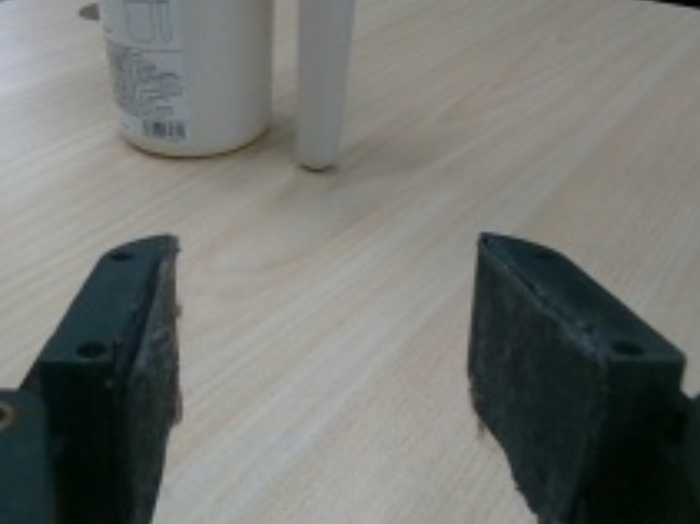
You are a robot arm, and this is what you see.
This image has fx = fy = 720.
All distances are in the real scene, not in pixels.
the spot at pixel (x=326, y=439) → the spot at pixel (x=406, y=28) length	0.34 m
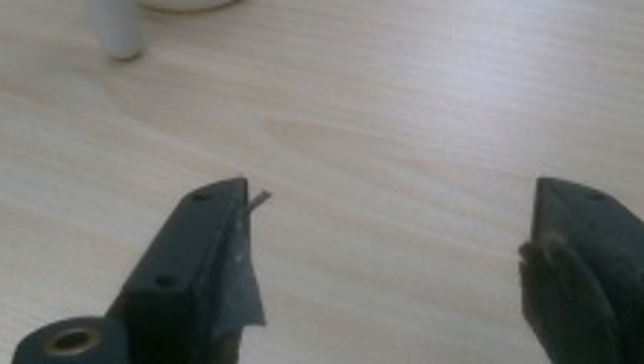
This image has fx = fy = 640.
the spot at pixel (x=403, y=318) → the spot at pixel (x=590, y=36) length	0.16 m
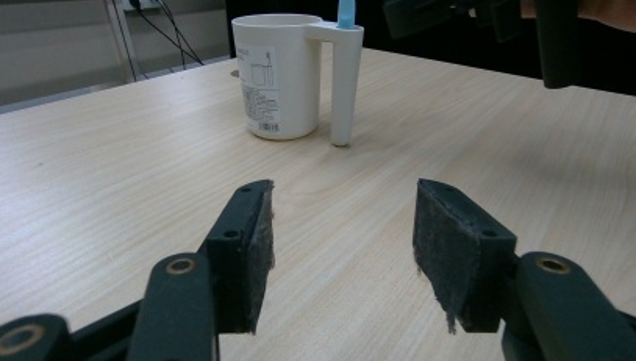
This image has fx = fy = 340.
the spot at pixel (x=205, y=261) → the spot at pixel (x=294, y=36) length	0.23 m
